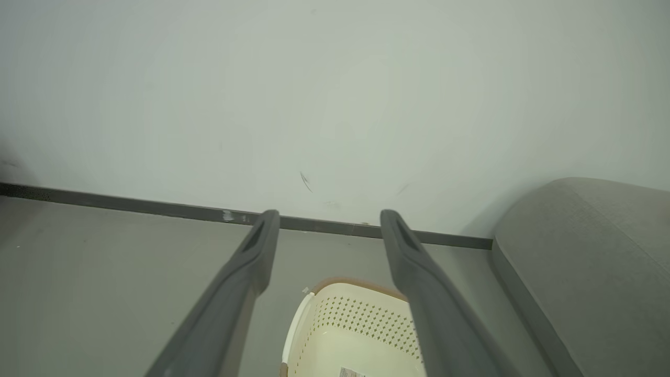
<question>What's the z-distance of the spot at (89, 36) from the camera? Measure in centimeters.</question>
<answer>That's 42.0 cm.</answer>
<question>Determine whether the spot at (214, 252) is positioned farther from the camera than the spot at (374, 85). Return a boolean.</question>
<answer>True</answer>
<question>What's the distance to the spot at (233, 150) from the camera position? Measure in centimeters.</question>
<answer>56.7 cm from the camera.</answer>
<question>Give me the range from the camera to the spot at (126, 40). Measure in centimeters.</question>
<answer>About 42.8 cm.</answer>
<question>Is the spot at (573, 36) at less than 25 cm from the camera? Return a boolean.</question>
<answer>False</answer>
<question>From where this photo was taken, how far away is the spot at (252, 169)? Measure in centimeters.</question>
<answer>Estimated at 60.1 cm.</answer>
